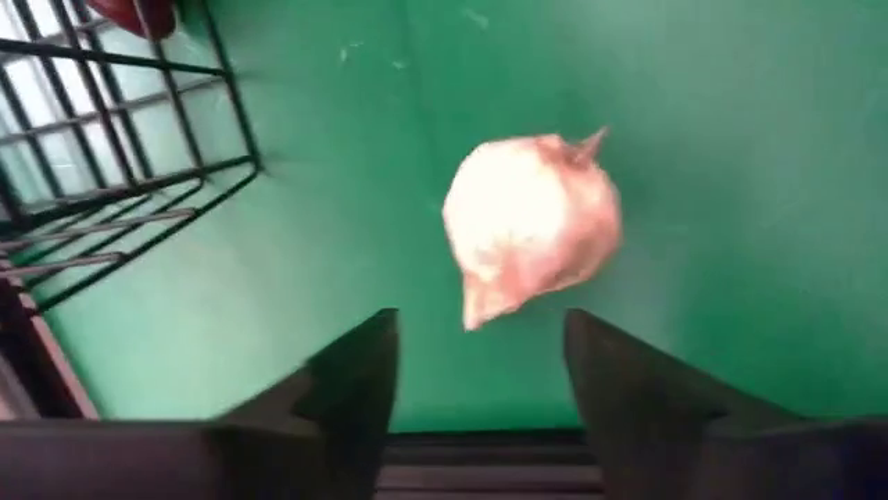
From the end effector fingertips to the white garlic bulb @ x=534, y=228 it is 0.028 m.
